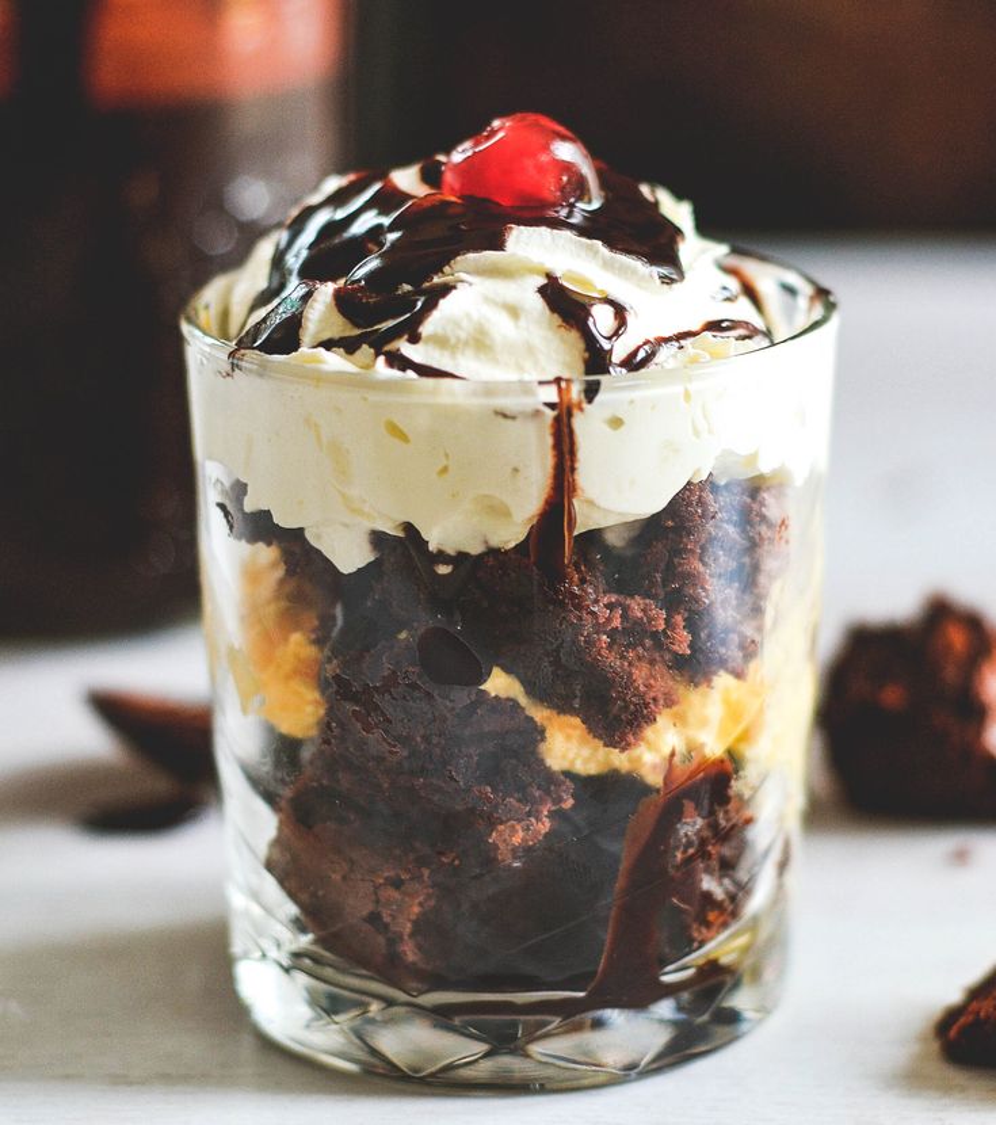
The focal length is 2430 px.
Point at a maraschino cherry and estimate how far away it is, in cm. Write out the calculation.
Location: (523, 166)
Edges: (446, 161), (594, 170)
Span in the image = sqrt((594 - 446)^2 + (170 - 161)^2) = 148 px
True span ≈ 2.0 cm
Distance from the camera = focal length * true span / span in the image = 2430 * 2.0 / 148 = 32.8 cm
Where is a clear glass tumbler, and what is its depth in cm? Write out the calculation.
Location: (515, 696)
Edges: (461, 1082), (556, 384)
Span in the image = sqrt((556 - 461)^2 + (1082 - 384)^2) = 704 px
True span ≈ 9.1 cm
Distance from the camera = focal length * true span / span in the image = 2430 * 9.1 / 704 = 31.4 cm
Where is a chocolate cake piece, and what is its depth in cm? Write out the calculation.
Location: (408, 808)
Edges: (354, 960), (438, 626)
Span in the image = sqrt((438 - 354)^2 + (960 - 626)^2) = 344 px
True span ≈ 4.4 cm
Distance from the camera = focal length * true span / span in the image = 2430 * 4.4 / 344 = 31.1 cm
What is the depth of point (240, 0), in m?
0.455
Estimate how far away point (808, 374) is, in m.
0.317
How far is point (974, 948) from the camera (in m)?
0.369
